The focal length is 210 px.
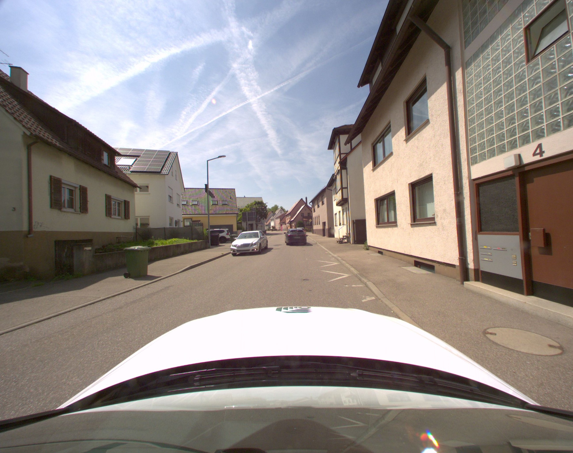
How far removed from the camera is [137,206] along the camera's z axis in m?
19.0

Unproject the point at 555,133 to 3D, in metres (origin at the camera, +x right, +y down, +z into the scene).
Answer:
(3.70, -1.27, 2.99)

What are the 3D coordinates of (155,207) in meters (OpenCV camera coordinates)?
(-12.20, -1.56, 19.35)

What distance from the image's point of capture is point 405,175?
7.37m

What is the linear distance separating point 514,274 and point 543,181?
1.54 m

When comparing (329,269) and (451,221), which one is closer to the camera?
(451,221)

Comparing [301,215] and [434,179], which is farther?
[301,215]

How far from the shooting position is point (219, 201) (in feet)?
114

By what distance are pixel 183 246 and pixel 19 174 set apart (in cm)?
776

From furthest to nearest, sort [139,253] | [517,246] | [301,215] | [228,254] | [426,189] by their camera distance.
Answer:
[301,215]
[228,254]
[139,253]
[426,189]
[517,246]

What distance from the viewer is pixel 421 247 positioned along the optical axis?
6.57 meters

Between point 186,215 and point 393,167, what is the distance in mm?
29474

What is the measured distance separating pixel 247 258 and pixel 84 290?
21.7ft

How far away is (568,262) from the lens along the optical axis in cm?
301

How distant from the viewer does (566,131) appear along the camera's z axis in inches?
113

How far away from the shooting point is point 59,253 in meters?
9.10

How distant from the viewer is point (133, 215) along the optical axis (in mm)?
16453

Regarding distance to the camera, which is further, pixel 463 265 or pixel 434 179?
pixel 434 179

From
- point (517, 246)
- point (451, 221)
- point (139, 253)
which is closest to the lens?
point (517, 246)

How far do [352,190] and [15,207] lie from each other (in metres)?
17.4

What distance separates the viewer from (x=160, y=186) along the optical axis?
19536 mm

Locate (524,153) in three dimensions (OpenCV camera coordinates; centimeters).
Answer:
(375, -113, 344)

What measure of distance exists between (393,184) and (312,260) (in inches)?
181
